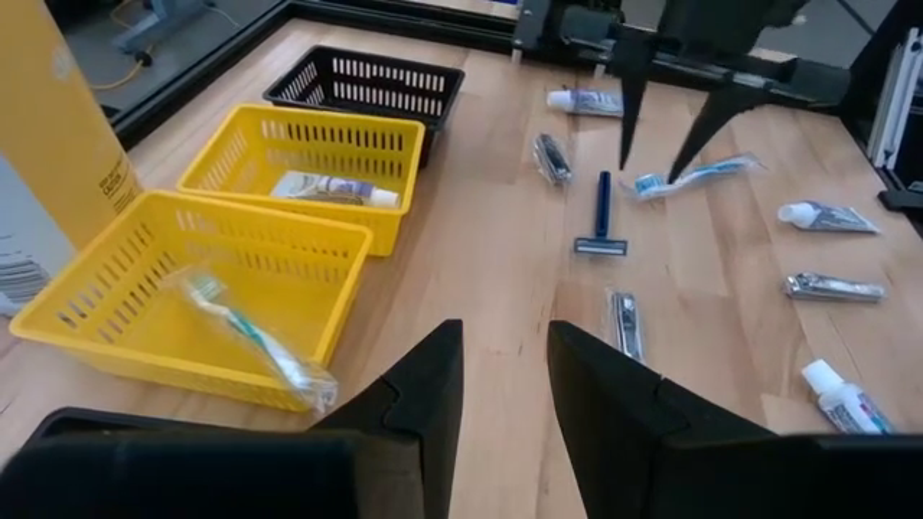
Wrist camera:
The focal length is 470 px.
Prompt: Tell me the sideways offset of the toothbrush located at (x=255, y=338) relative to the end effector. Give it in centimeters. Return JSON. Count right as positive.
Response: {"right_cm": -11.6}

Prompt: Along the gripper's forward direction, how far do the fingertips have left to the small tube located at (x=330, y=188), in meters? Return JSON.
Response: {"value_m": 0.268}

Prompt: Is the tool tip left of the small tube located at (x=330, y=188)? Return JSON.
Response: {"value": false}

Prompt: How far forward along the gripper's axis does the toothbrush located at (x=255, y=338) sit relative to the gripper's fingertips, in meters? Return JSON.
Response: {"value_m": 0.110}

